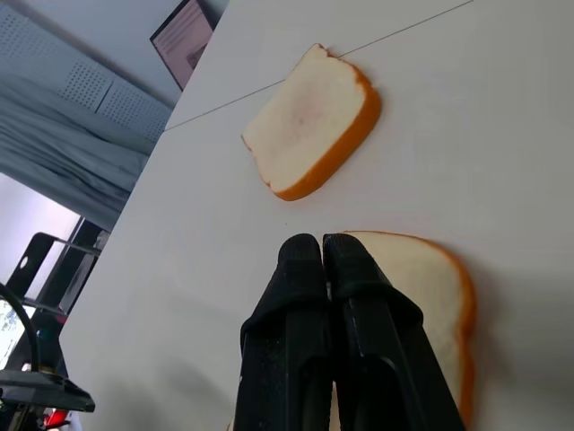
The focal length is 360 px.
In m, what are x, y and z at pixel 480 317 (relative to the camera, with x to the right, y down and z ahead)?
(0.075, 0.038, 0.132)

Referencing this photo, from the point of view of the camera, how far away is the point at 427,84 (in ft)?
0.682

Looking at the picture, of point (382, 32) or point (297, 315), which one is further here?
point (382, 32)

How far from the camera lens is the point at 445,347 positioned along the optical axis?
0.427 feet

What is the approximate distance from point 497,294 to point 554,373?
30 millimetres

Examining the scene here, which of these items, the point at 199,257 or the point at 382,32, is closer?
the point at 382,32

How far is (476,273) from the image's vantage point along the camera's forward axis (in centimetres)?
14.0

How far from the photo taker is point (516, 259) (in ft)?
0.432

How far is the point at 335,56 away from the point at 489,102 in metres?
0.167

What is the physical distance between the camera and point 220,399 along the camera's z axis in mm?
222

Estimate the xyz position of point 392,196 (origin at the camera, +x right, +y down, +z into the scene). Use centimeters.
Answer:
(5.9, -1.1, 19.0)

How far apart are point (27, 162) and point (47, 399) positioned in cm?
133.0

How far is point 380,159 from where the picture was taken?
210mm

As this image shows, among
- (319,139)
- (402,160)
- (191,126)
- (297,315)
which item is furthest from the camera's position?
(191,126)

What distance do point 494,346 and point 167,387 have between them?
9.51 inches

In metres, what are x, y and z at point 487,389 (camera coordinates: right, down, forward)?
(0.071, 0.060, 0.120)

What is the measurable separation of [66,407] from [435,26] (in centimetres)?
31.3

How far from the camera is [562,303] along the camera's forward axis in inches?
4.56

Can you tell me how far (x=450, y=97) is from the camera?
0.625 ft

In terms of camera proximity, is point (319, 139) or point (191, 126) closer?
point (319, 139)

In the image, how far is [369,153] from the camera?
0.720 ft

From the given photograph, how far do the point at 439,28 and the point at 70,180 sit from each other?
1.401m

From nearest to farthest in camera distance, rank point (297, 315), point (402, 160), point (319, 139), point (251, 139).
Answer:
point (297, 315), point (402, 160), point (319, 139), point (251, 139)
